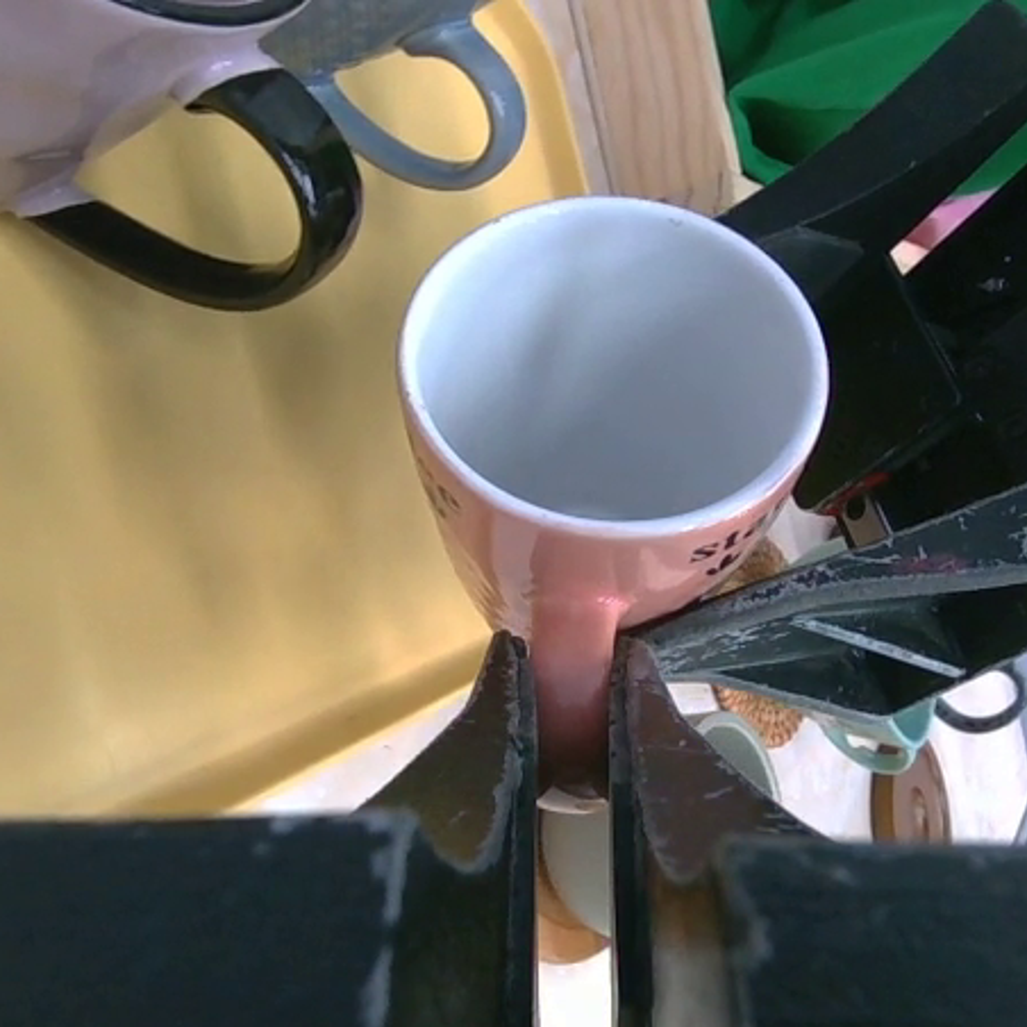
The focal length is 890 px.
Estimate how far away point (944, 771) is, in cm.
60.8
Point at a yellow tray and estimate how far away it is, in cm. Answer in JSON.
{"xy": [144, 573], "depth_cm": 18.4}
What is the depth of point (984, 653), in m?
0.178
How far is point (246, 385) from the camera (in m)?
0.210
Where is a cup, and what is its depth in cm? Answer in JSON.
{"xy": [614, 364], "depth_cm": 17.3}
